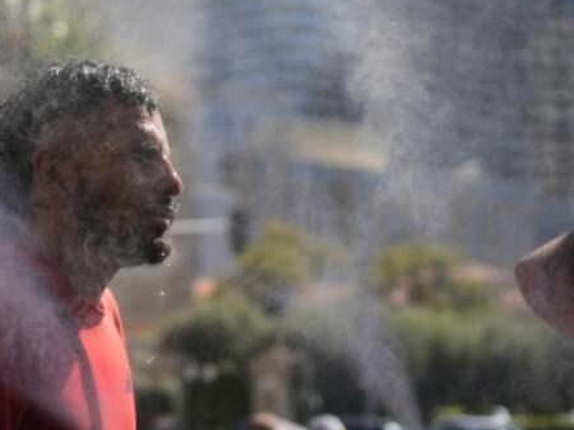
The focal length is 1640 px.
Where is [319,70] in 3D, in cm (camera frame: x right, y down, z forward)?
(18, -80, 912)

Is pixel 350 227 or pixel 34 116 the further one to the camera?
pixel 350 227

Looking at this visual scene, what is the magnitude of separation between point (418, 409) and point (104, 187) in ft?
161

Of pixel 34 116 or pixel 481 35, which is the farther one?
pixel 481 35

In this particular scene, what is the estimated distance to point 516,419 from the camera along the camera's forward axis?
48.0 meters

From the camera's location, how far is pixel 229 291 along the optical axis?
42.2m

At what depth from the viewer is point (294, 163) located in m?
18.3

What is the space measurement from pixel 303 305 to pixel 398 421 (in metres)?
5.03

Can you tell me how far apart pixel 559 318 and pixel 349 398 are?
4529 cm

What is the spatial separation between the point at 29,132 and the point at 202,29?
8368 mm

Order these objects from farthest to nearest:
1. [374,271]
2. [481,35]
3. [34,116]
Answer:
1. [374,271]
2. [481,35]
3. [34,116]

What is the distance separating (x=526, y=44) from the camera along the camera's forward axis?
281 inches

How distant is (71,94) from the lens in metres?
2.35

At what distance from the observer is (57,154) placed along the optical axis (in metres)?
2.34

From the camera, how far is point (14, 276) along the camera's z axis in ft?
7.43

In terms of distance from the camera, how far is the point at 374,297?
42.2m

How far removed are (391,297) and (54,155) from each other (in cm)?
4558

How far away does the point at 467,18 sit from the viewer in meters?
6.88

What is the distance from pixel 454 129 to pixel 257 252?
1287 inches

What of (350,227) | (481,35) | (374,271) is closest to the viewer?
(481,35)

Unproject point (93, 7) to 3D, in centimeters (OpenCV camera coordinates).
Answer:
(-104, -112, 881)

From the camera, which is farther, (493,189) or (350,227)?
(350,227)

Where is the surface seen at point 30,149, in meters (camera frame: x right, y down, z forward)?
(-0.37, -0.10, 2.38)
